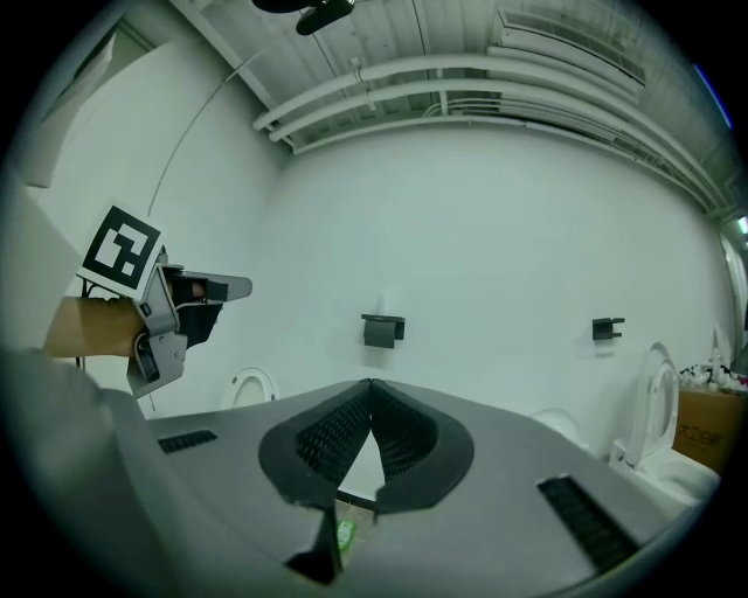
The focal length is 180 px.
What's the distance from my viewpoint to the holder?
28.5 inches.
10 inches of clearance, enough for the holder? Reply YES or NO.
YES.
